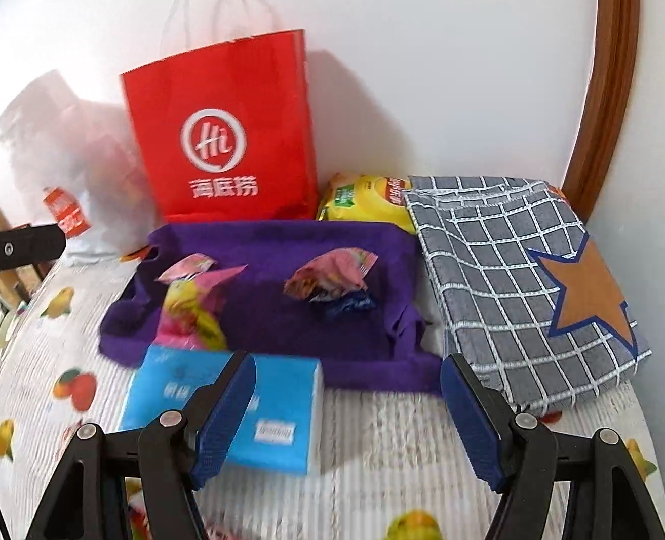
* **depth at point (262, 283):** 0.364m.
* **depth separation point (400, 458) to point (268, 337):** 0.093m.
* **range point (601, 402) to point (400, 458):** 0.230m.
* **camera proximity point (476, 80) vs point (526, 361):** Point (526, 361).
